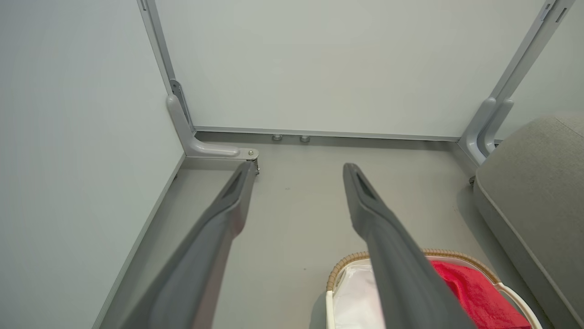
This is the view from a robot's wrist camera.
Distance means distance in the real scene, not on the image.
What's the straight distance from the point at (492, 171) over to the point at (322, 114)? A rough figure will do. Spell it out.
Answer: forty-four centimetres
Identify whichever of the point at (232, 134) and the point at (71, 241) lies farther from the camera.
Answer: the point at (232, 134)
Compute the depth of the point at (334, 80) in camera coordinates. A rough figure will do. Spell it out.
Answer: sixty-one centimetres
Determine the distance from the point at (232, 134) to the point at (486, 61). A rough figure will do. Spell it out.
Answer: seventy-eight centimetres
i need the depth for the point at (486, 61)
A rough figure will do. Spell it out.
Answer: fifty-seven centimetres
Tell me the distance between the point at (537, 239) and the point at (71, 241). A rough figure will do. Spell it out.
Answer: seventy-seven centimetres
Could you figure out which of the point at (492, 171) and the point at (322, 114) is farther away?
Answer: the point at (322, 114)
